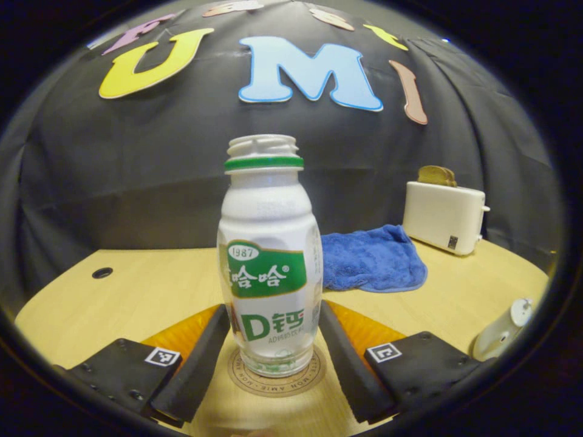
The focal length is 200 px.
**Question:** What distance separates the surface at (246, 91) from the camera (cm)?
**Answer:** 37.5 cm

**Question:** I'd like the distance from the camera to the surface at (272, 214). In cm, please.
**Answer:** 8.8 cm

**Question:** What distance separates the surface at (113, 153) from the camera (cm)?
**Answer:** 32.4 cm

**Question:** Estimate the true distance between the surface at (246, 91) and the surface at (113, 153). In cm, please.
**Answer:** 39.8 cm

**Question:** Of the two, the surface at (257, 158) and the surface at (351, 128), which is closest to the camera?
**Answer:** the surface at (257, 158)

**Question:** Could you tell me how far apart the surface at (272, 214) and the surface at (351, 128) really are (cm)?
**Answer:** 49.9 cm

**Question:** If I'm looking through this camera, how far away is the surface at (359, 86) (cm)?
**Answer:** 43.0 cm

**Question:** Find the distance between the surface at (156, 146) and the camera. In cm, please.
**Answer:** 35.7 cm

